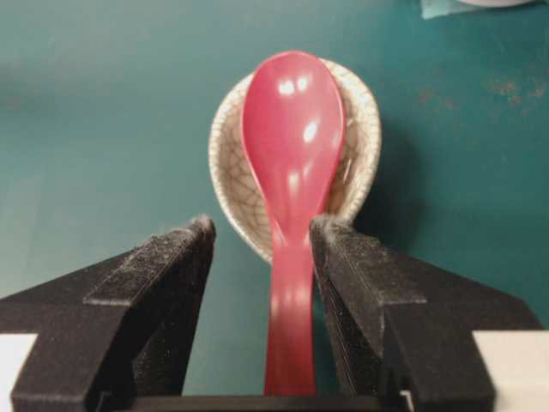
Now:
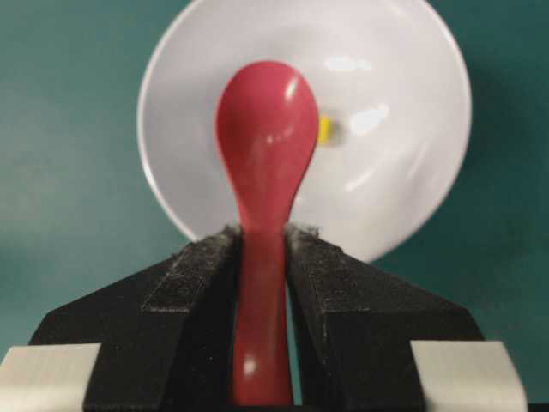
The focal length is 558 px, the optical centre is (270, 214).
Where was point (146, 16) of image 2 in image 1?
out of view
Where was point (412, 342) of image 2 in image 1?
on the gripper
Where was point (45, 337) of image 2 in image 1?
on the gripper
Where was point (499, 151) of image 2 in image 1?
out of view
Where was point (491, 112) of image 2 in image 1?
out of view
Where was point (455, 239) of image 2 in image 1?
out of view
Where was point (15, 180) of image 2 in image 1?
[137, 21]
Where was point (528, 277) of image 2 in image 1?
out of view
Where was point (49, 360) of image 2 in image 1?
out of view
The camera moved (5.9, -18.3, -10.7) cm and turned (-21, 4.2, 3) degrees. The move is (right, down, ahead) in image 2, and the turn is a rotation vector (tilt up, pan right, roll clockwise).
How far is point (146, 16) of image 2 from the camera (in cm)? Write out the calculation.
Match in image 1: out of view, so can't triangulate
Depth ~ 36.1 cm
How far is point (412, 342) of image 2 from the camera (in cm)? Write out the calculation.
Match in image 1: it moves with the camera, so can't triangulate
Depth ~ 8.4 cm
